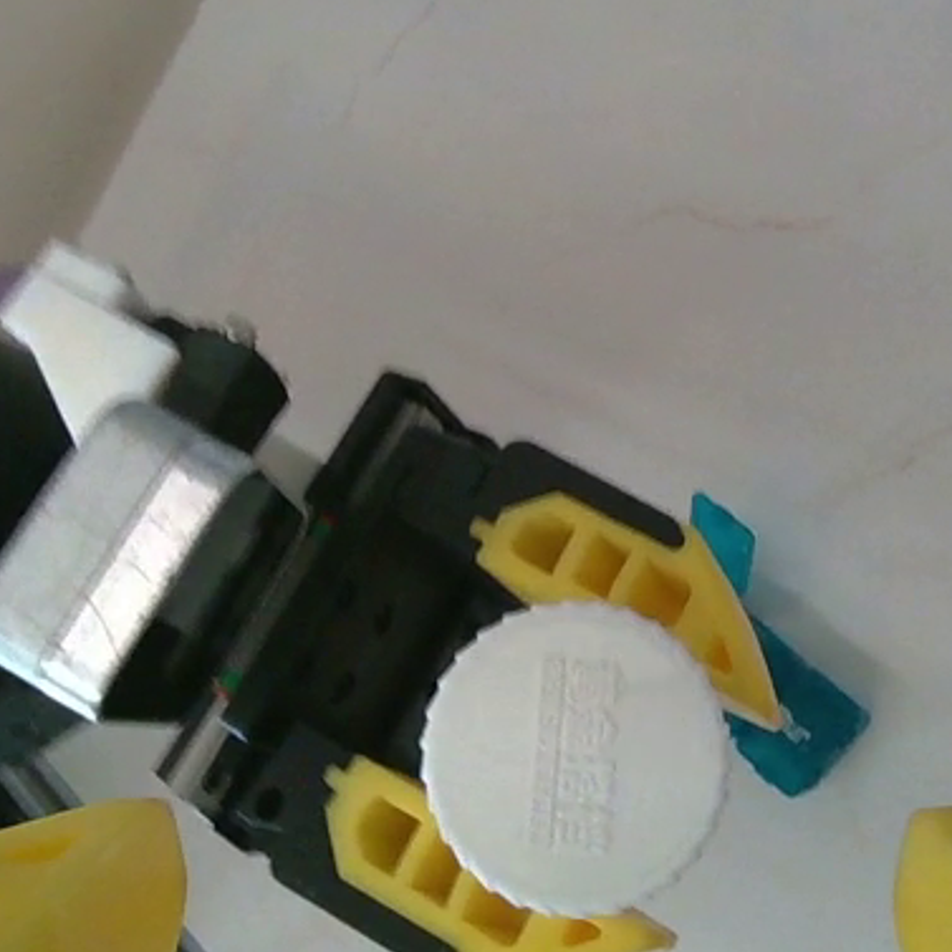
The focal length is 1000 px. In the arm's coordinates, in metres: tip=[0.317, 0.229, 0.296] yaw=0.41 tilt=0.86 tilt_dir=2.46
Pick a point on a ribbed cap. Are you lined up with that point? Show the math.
Ribbed cap: pixel (569, 761)
Spot straight below the gripper: (675, 831)
Offset right in the picture ≈ -0.013 m
Offset up in the picture ≈ 0.009 m
Picture right, in the arm's axes = (cos(yaw), sin(yaw)) = (cos(0.41), sin(0.41)) = (0.917, 0.399)
Picture up, in the arm's axes = (-sin(yaw), cos(yaw)) = (-0.399, 0.917)
Move = offset right × picture right + offset up × picture up = -0.013 × (0.917, 0.399) + 0.009 × (-0.399, 0.917) = (-0.016, 0.003) m
Target = tip + move = (0.317, 0.229) + (-0.016, 0.003) = (0.301, 0.232) m
Length of the move = √((-0.016)² + 0.003²) = 0.016 m
Lined up (within 0.02 m)? 0.016 < 0.02, so yes
